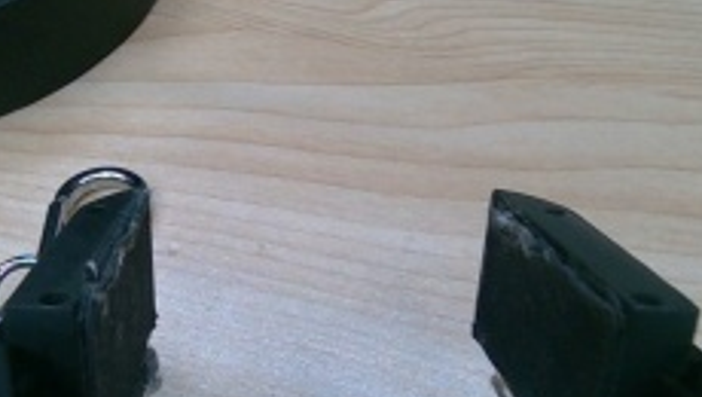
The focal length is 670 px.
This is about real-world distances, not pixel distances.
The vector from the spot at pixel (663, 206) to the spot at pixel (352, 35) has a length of 92 millimetres.
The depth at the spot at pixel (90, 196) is 151 millimetres.
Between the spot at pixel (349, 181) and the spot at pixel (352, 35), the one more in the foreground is the spot at pixel (349, 181).
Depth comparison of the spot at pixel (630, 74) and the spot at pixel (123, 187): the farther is the spot at pixel (630, 74).
